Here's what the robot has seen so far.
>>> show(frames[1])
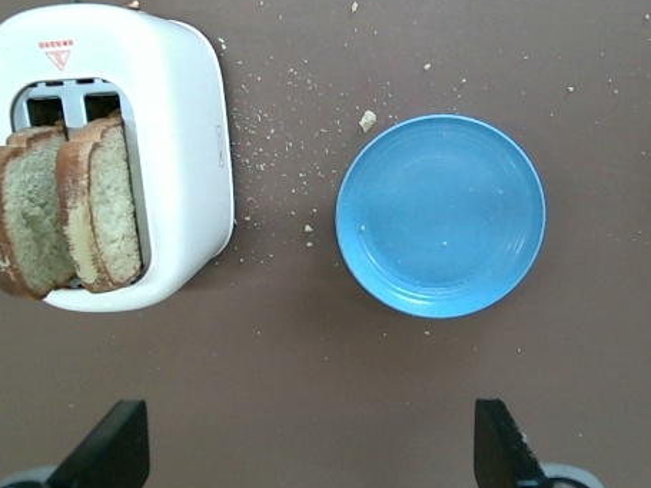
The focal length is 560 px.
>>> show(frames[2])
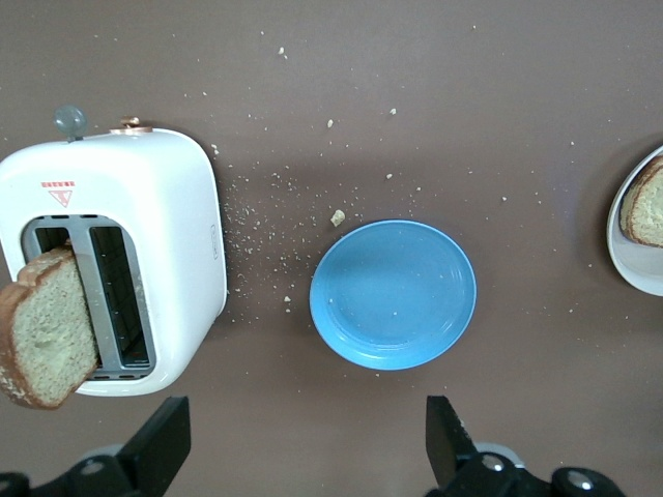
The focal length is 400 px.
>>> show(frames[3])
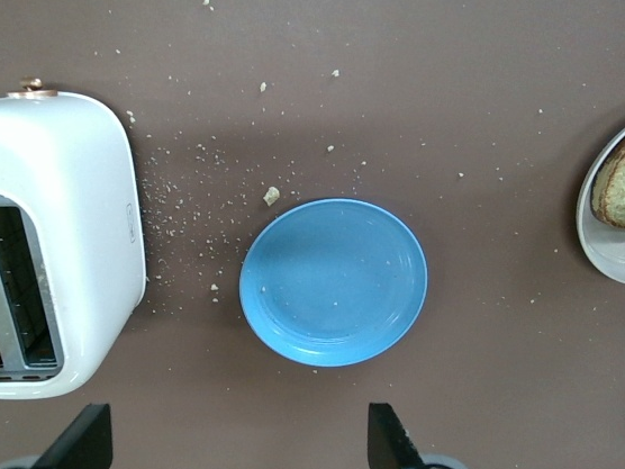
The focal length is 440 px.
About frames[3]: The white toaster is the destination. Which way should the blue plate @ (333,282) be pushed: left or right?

left

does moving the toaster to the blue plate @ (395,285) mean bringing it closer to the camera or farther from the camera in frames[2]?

farther

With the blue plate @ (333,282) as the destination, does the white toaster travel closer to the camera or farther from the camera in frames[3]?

farther

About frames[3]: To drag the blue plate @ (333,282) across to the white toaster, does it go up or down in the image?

up

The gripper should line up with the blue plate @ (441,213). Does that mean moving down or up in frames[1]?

up

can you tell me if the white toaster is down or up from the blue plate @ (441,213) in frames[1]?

up

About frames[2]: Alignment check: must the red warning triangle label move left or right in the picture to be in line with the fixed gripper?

right

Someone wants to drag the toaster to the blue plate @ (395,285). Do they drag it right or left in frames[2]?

right

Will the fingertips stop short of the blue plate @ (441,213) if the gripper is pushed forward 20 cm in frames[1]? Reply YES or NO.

YES

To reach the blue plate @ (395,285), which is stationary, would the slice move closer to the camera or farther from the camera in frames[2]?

farther

